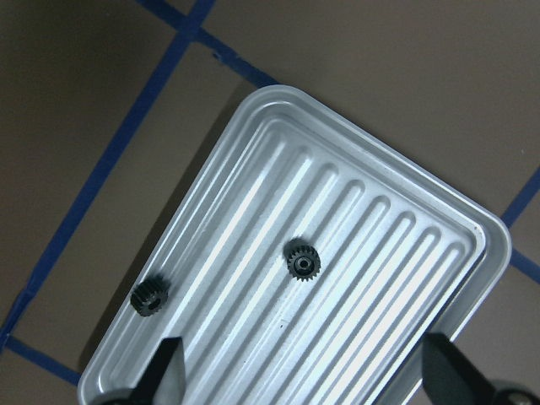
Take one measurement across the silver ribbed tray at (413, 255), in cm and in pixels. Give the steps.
Actual span ≈ 19.9 cm
Opposite edges: (165, 232), (417, 385)
Apparent span = √((417 − 165)² + (385 − 232)²) = 295 px
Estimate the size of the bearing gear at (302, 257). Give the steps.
Actual span ≈ 2.2 cm
Opposite edges: (299, 246), (308, 279)
Apparent span = √((308 − 299)² + (279 − 246)²) = 34 px
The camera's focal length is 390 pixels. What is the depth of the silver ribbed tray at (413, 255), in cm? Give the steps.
Distance from the camera = focal length × actual span / apparent span = 390 × 19.9 / 295 = 26.3 cm
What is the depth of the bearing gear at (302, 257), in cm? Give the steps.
Distance from the camera = focal length × actual span / apparent span = 390 × 2.2 / 34 = 25.2 cm
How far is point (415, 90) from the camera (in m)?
0.244
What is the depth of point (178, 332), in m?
0.267
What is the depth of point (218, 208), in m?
0.253
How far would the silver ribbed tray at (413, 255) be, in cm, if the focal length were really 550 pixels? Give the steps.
Distance from the camera = focal length × actual span / apparent span = 550 × 19.9 / 295 = 37.1 cm
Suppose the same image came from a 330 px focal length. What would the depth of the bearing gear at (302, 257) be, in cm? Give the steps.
Distance from the camera = focal length × actual span / apparent span = 330 × 2.2 / 34 = 21.4 cm
